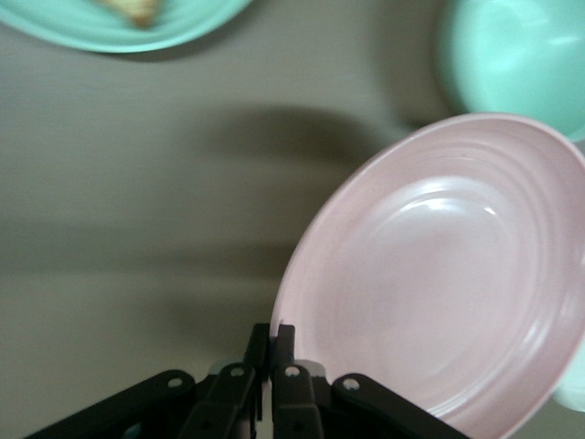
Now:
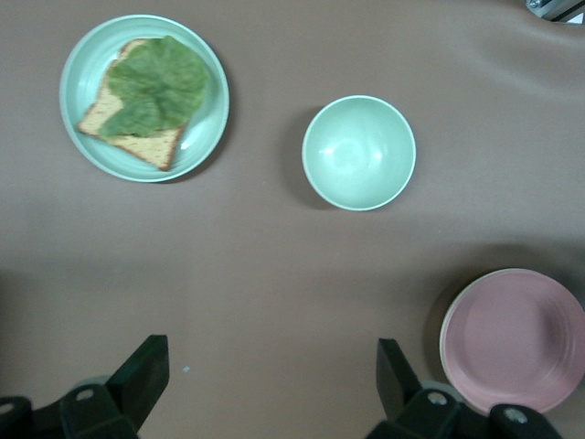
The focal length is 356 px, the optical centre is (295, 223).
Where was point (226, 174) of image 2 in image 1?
[266, 52]
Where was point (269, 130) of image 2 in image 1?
out of view
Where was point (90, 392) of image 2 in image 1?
on the gripper
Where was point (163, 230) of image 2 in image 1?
[135, 162]
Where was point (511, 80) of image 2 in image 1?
out of view
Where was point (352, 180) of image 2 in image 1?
[496, 88]
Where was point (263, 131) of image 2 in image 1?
out of view
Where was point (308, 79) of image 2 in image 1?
out of view
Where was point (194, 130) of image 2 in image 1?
out of view
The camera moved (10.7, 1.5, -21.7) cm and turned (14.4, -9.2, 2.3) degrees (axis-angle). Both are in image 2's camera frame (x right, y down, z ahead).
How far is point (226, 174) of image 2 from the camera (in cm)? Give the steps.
In image 1: (266, 52)
Lens distortion: small
With the camera's turn undone = (266, 52) rotated by (-14.4, 9.2, -2.3) degrees = (319, 152)
Shift in x = 319 - 226 = 93 px
Pixels from centre = 319 - 295 = 24 px
Depth = (focal length · move right - pixels from centre · move ahead) / shift = (356 · 10.7 - 24 · (-21.7)) / 93 = (3809.2 - (-520.8)) / 93 = 4330 / 93 = 46.6 cm
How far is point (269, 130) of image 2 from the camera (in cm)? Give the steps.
In image 1: out of view, so can't triangulate
Depth by eye ≈ 46.2 cm
